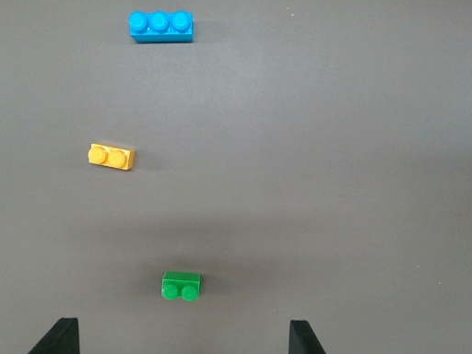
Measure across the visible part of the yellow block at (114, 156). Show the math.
Real span ≈ 6.9 cm
Edges: (88, 152), (133, 160)
Span in the image = sqrt((133 - 88)^2 + (160 - 152)^2) = 46 px
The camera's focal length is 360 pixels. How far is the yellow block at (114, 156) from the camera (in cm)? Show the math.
Distance from the camera = focal length * real span / span in the image = 360 * 6.9 / 46 = 54.0 cm
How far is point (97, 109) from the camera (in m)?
0.59
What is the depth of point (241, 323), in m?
0.65
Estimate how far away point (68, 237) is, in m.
0.63
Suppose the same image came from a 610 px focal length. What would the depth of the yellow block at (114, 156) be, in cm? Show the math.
Distance from the camera = focal length * real span / span in the image = 610 * 6.9 / 46 = 91.5 cm
